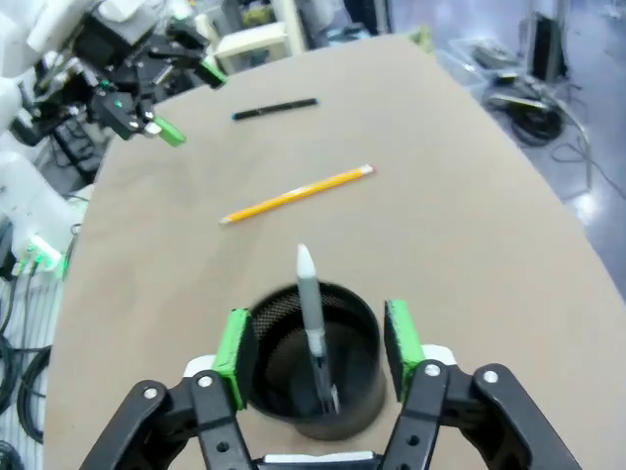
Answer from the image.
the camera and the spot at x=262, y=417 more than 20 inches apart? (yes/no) no
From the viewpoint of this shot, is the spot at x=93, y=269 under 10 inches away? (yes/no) no
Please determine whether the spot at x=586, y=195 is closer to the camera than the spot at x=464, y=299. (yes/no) no
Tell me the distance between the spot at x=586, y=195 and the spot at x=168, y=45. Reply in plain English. Somewhere around 67.9 inches.
